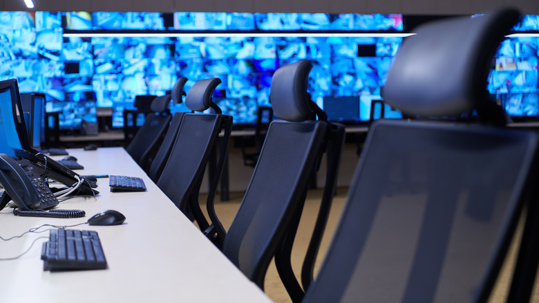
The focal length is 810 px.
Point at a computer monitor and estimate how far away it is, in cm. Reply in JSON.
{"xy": [34, 117], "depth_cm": 453.0}
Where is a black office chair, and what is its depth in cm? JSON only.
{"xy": [285, 180], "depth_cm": 238.4}
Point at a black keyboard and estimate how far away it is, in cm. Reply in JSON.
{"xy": [72, 250], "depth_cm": 208.8}
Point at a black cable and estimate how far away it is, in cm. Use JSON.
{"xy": [50, 213], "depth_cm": 259.9}
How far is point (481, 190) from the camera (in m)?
1.685
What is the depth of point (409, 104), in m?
1.820
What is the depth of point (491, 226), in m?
1.647
